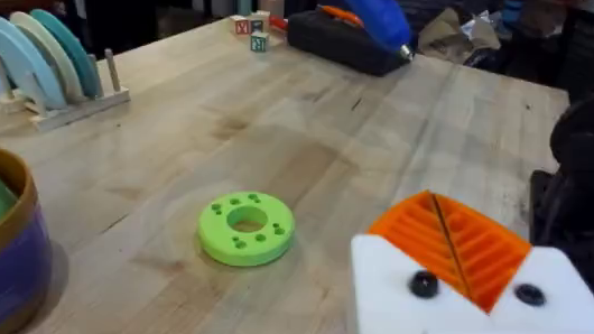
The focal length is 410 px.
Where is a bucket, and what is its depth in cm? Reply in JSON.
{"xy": [15, 243], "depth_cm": 25.4}
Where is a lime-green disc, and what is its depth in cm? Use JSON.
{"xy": [246, 221], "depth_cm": 40.7}
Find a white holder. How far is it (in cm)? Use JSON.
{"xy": [49, 119], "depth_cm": 49.8}
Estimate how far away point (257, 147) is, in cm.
52.8
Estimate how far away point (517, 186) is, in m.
0.53
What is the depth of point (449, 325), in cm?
9.9
